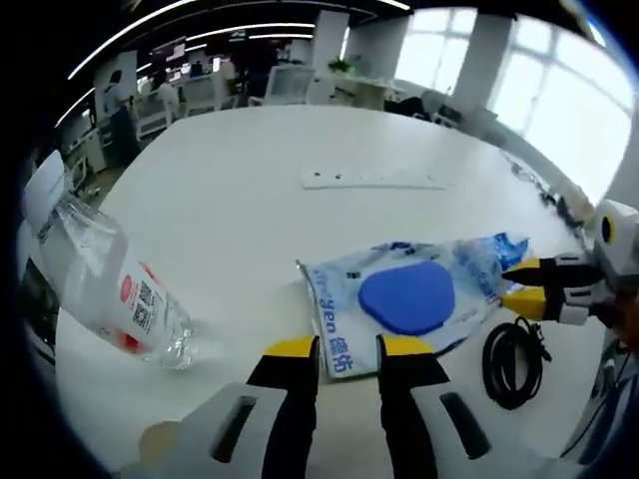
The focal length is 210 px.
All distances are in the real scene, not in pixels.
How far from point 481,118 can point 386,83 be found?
1810 millimetres

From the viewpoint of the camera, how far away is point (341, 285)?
190 millimetres

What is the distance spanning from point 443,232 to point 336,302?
0.202 m

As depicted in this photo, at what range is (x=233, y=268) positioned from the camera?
0.638 ft

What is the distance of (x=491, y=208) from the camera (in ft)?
1.244

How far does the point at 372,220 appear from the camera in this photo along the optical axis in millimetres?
275

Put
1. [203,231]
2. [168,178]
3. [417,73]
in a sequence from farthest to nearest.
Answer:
[417,73] → [168,178] → [203,231]

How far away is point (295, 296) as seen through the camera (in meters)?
0.188

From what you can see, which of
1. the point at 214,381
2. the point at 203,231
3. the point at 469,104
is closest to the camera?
the point at 214,381

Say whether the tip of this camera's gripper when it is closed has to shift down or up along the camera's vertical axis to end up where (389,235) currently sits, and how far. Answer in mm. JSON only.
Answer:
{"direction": "up", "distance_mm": 65}

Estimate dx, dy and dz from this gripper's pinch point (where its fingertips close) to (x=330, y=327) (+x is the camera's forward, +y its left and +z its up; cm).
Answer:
(3.3, 0.5, -1.3)

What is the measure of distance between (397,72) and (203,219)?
456.1cm

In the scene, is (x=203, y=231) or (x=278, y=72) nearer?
(x=203, y=231)

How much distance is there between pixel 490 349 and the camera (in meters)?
0.166

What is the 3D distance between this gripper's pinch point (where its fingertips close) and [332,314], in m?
0.043

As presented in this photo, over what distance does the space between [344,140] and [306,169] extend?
0.179 metres

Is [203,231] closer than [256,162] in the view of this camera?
Yes

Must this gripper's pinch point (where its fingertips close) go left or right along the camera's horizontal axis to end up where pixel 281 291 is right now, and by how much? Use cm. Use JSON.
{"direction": "left", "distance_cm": 5.3}

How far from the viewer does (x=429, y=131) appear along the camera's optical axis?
0.717m

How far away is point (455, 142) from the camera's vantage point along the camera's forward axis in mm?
703

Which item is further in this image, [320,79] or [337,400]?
[320,79]

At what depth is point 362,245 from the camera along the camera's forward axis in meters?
0.242

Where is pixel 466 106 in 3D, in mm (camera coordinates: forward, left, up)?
(1991, -1675, 1862)

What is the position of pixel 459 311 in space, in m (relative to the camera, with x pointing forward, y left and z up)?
(0.190, -0.125, -0.069)

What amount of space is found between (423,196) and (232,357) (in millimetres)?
356

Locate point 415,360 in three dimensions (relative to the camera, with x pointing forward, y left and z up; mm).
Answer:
(78, -32, -49)
